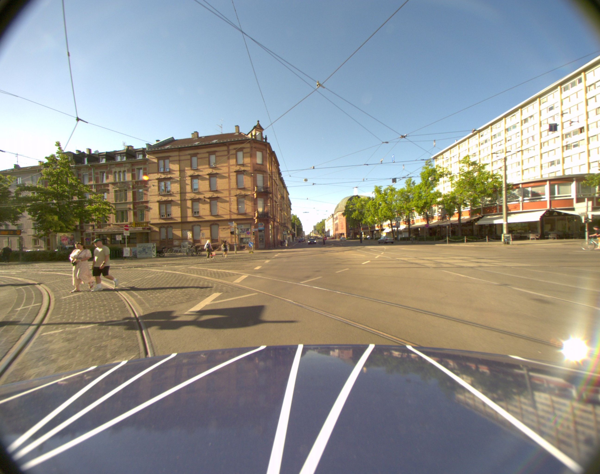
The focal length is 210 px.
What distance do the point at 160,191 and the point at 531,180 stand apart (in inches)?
1945

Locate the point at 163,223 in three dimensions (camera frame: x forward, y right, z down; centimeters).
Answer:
(3421, -2244, -259)

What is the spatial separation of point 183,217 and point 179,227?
173cm

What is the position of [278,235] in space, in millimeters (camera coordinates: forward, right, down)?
(41787, -4418, -721)

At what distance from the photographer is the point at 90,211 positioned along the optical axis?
97.3ft

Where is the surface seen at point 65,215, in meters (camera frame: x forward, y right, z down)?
(26.62, -29.73, -3.04)

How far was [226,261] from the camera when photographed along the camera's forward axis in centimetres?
1572

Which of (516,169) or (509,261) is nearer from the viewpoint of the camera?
(509,261)

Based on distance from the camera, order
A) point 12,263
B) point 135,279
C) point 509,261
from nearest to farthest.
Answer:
1. point 509,261
2. point 135,279
3. point 12,263

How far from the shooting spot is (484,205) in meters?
32.9

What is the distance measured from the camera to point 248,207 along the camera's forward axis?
3183 cm

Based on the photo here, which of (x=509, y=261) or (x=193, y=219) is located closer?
(x=509, y=261)

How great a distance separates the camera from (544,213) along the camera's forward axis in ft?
94.5

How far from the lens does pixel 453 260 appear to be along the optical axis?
8.00 metres

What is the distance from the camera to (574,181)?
26086 mm

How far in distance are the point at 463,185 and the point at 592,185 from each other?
42.7 feet

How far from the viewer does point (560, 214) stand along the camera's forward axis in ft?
93.1

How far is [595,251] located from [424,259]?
958 cm

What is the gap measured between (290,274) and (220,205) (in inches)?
1066

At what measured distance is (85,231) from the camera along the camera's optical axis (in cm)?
3684

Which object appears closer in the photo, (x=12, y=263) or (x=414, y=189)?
(x=12, y=263)

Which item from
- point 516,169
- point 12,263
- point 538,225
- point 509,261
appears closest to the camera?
point 509,261

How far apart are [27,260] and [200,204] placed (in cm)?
1843
